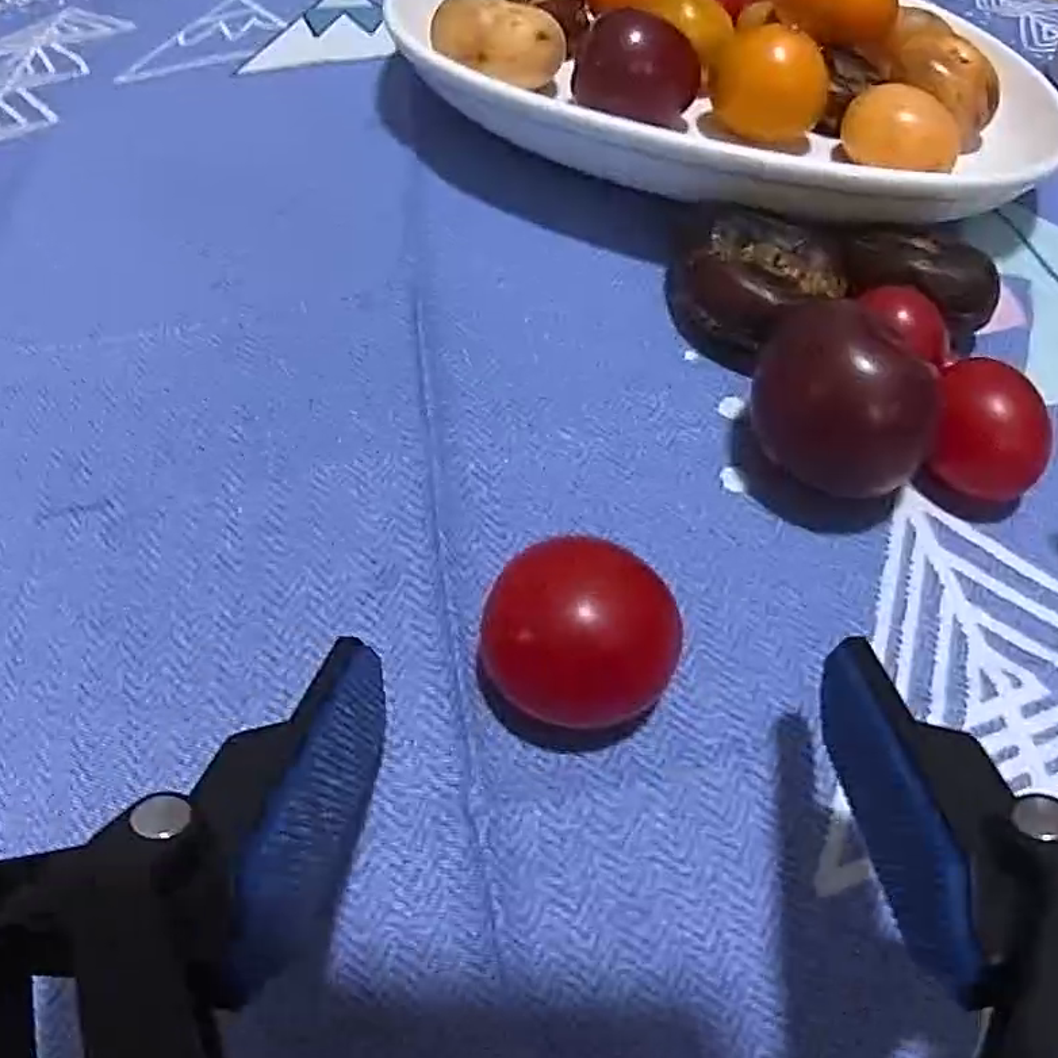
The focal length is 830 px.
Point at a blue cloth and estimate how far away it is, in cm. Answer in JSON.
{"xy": [240, 357], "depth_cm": 18.1}
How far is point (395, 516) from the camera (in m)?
0.156
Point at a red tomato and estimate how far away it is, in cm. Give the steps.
Location: (578, 644)
Opposite edges: (488, 595), (672, 672)
Size in the image = √((672 - 488)² + (672 - 595)²) = 199 px
Real size ≈ 2.9 cm
Depth = focal length × real size / size in the image = 830 × 2.9 / 199 = 12.1 cm
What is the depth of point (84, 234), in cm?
21.1
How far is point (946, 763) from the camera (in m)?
0.083
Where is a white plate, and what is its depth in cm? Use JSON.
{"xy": [479, 95], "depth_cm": 20.7}
